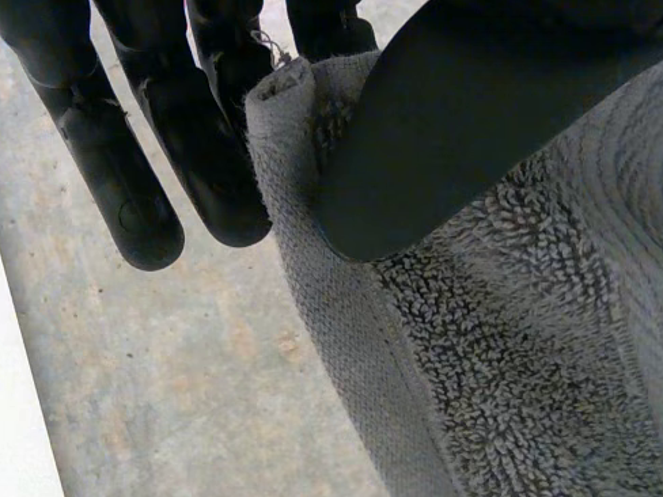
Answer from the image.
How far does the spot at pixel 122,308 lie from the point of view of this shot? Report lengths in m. 0.674 metres
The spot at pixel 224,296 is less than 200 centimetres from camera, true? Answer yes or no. yes
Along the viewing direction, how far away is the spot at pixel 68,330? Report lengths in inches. 26.2 inches
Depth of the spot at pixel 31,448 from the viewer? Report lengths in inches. 23.3 inches
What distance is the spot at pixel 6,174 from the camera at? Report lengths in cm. 69.6 centimetres
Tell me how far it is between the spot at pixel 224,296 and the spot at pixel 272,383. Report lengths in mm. 126 millimetres
